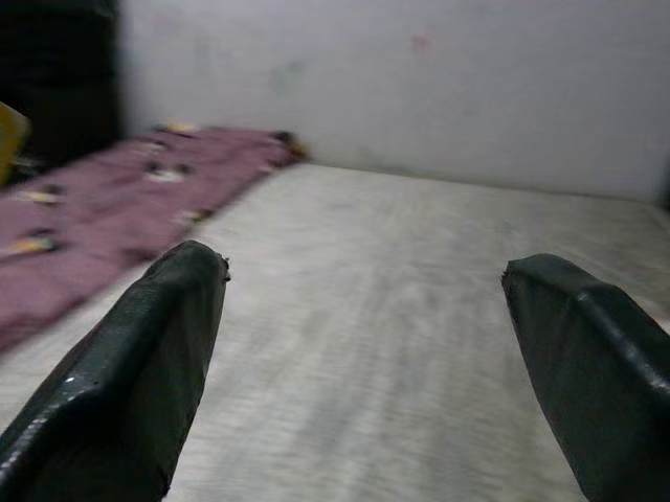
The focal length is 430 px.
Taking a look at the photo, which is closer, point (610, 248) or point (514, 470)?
point (514, 470)

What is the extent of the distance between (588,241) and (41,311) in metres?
1.047

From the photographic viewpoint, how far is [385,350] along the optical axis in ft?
2.037

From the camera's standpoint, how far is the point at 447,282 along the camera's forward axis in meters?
0.782

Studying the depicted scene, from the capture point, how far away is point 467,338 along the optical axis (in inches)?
25.56

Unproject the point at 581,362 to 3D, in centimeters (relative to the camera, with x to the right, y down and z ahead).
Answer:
(4.2, 1.9, 7.3)

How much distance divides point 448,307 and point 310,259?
11.10 inches

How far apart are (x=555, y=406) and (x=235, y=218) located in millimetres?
977

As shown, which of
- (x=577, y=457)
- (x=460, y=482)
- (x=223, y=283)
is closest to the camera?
(x=577, y=457)

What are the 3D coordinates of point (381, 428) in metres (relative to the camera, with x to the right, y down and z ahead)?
(0.055, 0.212, 0.504)

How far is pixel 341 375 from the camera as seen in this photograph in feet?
1.887

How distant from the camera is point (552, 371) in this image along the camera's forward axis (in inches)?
3.30

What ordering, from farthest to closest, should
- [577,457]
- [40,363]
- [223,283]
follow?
[40,363] → [223,283] → [577,457]

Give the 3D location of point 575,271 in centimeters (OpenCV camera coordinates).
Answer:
(4.7, 0.4, 8.4)

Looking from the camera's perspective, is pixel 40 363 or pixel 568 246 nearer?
pixel 40 363

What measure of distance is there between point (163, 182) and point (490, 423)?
989mm

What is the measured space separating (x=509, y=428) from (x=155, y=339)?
0.543 meters

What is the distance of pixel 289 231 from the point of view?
0.948 meters

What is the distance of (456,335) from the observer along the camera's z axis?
0.656 metres

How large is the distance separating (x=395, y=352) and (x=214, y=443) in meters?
0.270

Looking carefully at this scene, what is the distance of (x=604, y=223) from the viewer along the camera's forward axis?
39.72 inches

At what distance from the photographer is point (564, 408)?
8.0 cm

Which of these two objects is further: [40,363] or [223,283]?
[40,363]
